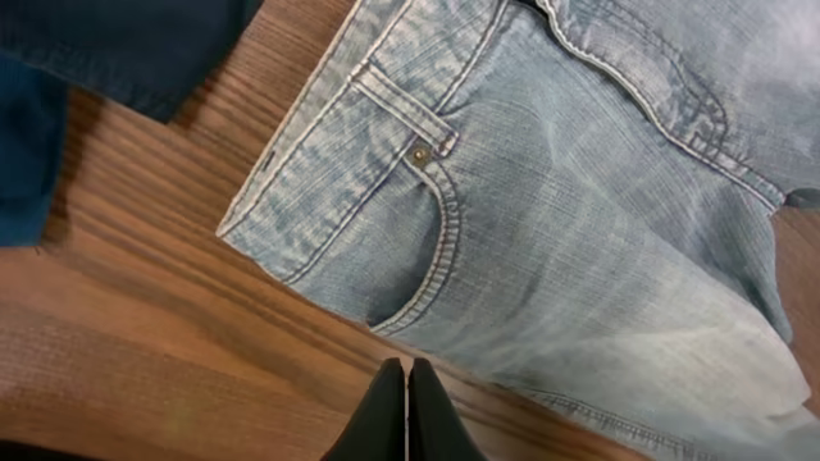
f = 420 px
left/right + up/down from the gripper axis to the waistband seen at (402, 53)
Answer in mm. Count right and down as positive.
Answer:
(-3, -63)
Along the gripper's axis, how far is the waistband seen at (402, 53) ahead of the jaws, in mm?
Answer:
116
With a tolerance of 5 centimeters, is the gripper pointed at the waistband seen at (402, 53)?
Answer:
no
